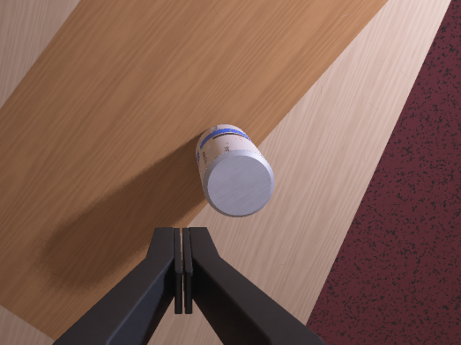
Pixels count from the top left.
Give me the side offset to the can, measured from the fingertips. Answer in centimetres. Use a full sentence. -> The left/right gap between the gripper fingers and the can measures 5.3 cm to the right.
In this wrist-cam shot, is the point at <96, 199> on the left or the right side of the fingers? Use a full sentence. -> Relative to the end effector, the point at <96, 199> falls on the left.
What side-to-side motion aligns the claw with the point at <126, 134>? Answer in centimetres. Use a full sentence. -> The left-right offset of the point at <126, 134> with respect to the end effector is 5.4 cm to the left.
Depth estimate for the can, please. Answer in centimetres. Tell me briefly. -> The can appears at a camera distance of 38.1 cm.
